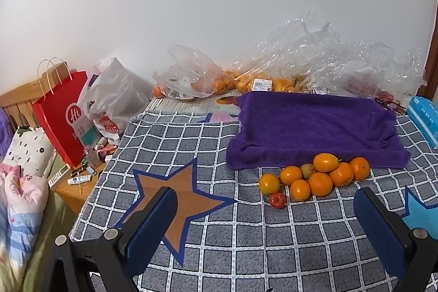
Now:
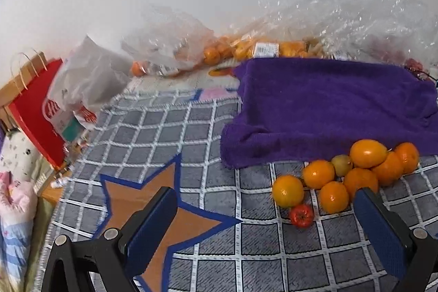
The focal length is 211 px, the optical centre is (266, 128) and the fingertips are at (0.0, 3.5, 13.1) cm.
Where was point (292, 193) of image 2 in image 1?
[271, 185]
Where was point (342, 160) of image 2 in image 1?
[308, 166]
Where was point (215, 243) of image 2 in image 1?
[219, 214]
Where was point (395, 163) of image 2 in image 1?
[348, 171]
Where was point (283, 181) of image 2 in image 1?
[265, 178]
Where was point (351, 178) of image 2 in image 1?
[313, 178]
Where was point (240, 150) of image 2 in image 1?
[239, 157]
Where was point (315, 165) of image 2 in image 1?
[288, 169]
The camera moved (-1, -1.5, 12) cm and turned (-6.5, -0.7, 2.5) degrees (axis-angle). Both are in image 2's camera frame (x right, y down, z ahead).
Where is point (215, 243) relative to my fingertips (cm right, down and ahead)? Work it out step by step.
Match in image 1: (219, 214)
Lens distortion: too large to triangulate
Depth by eye ≈ 17.6 cm
Right of the camera ≈ -4.9 cm
Down from the camera ≈ 11.0 cm
Offset = (right, down, depth) - fingertips = (-4.9, 11.0, 17.6) - (0.0, 3.5, 13.1) = (-4.9, 7.5, 4.5) cm
Between the fingers? no
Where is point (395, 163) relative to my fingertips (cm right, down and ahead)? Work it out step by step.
Match in image 1: (348, 171)
Lens distortion: too large to triangulate
Depth by eye ≈ 20.6 cm
Right of the camera ≈ 14.7 cm
Down from the camera ≈ 3.9 cm
Offset = (right, down, depth) - fingertips = (14.7, 3.9, 20.6) - (0.0, 3.5, 13.1) = (14.7, 0.4, 7.5) cm
Between the fingers? no
